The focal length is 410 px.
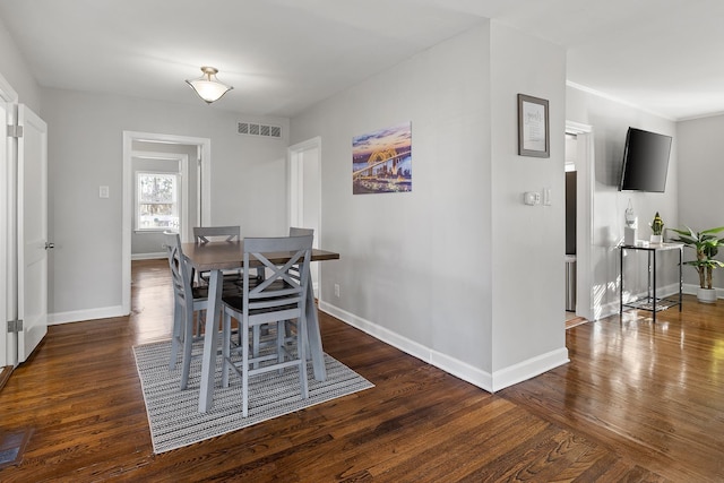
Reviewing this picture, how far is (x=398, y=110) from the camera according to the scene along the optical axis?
3.38 metres

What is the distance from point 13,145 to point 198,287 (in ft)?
5.41

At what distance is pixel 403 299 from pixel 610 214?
2.71 m

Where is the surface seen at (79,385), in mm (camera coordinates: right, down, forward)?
(-1860, 947, 2688)

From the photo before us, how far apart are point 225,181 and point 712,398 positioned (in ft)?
15.9

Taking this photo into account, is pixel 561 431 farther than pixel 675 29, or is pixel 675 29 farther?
pixel 675 29

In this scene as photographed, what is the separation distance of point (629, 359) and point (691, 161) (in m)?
3.69

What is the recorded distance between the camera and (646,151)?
15.0ft

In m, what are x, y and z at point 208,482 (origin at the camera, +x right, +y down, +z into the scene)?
(-0.65, 1.03, 1.74)

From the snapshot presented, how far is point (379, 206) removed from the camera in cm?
366

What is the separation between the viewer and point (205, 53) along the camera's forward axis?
10.3ft

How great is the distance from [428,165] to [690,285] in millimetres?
4823

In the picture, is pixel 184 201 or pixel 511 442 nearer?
pixel 511 442

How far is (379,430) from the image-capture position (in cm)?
217

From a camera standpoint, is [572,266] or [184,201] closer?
[572,266]

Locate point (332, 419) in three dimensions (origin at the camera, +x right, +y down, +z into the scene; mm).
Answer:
(-167, 991, 2275)

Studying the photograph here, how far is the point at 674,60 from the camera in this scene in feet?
10.9

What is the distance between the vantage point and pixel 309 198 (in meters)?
5.57

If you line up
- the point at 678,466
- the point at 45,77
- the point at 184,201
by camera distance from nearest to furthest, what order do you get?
the point at 678,466, the point at 45,77, the point at 184,201

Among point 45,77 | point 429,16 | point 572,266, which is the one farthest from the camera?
point 572,266

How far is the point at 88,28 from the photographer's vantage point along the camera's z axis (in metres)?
2.76

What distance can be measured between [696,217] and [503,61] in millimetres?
4501

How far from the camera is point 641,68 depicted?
351 cm
